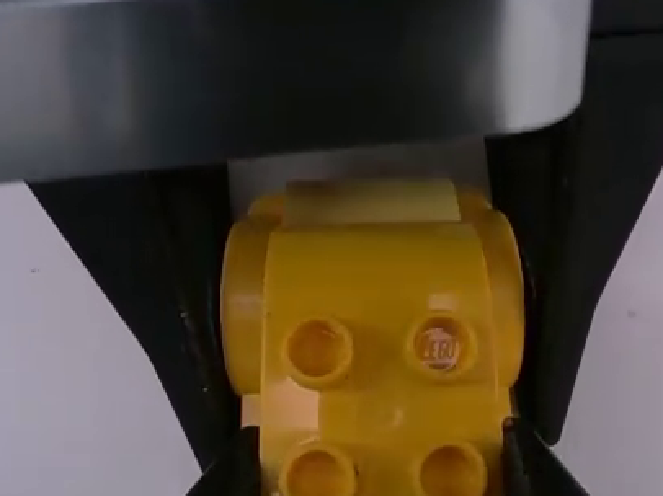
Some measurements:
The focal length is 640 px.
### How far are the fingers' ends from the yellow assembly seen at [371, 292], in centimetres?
2.8

